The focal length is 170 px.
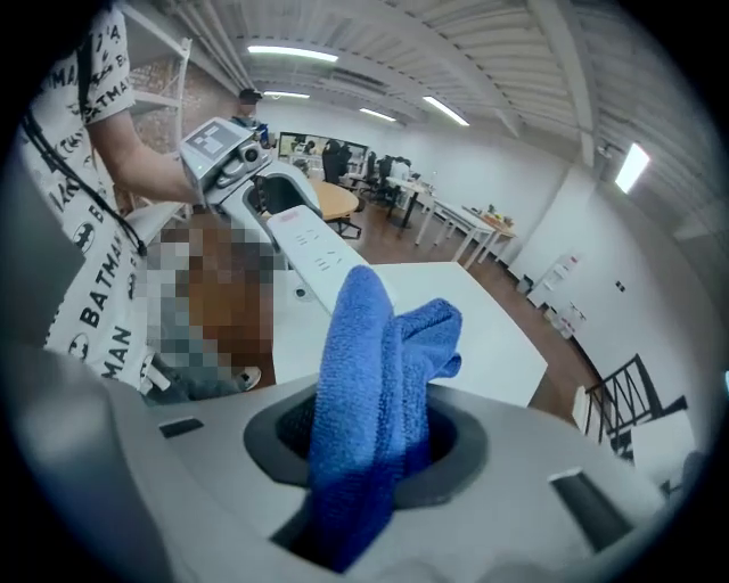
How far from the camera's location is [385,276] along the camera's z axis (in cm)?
54.0

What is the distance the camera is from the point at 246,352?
85.0cm

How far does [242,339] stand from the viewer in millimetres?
894

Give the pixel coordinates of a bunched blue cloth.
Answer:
(370, 388)

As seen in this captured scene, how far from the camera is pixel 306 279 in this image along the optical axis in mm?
114
